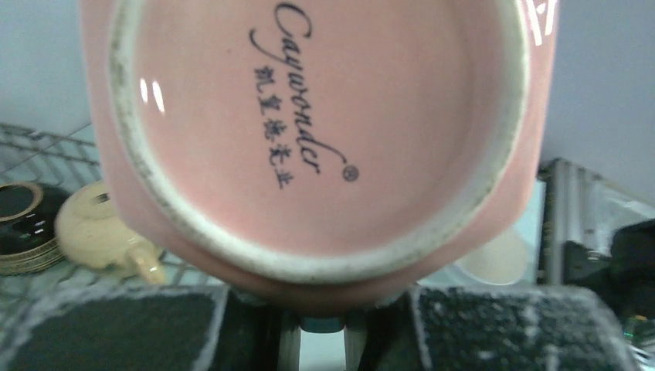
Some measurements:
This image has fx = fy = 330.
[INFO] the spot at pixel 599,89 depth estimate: 0.55 m
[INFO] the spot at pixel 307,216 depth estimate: 0.06 m
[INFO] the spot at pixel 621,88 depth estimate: 0.54 m
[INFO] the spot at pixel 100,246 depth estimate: 0.32 m
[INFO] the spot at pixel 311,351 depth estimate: 0.37 m
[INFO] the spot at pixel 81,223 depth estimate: 0.32 m
